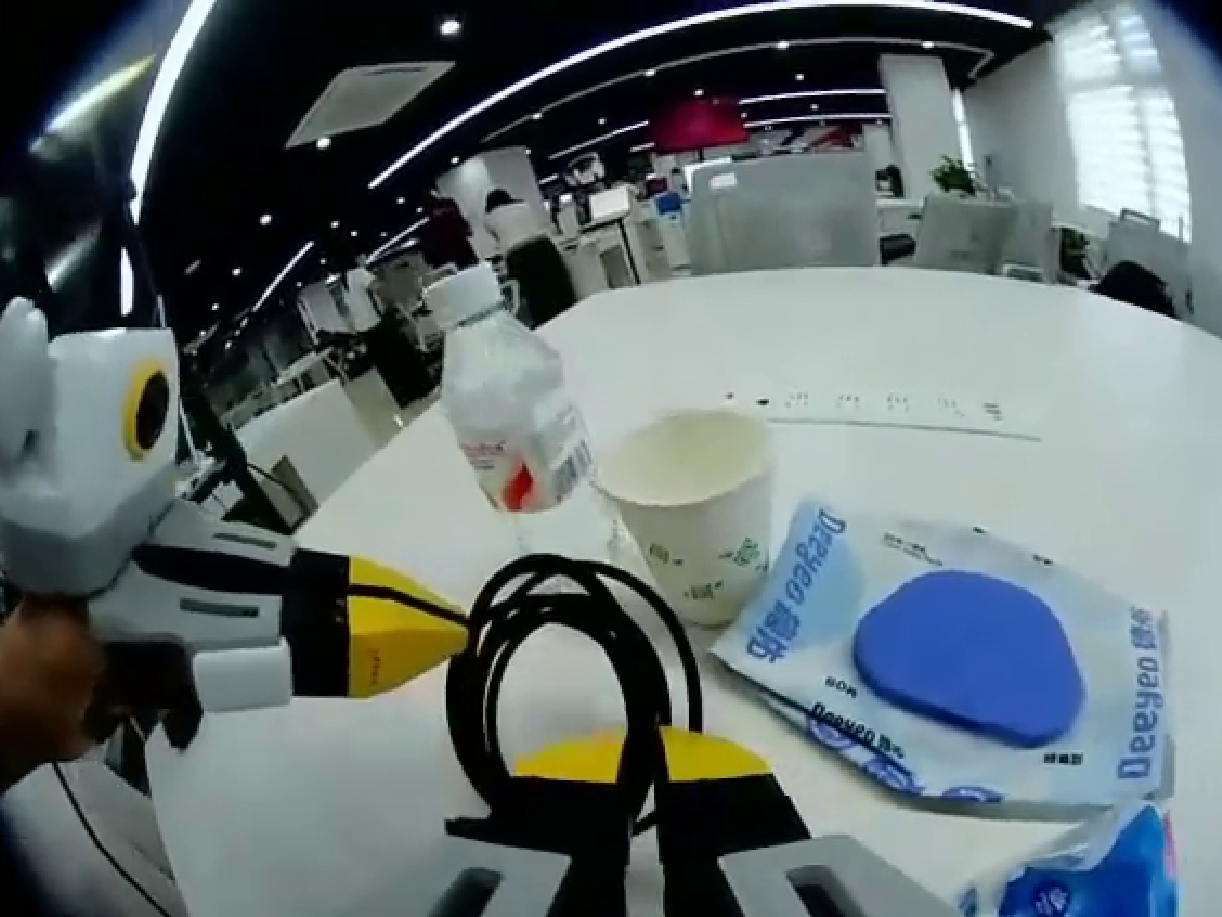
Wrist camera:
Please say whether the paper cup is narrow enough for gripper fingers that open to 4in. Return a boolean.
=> true
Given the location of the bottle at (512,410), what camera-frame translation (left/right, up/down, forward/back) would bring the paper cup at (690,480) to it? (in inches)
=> left 3.3; up 1.5; forward 0.8
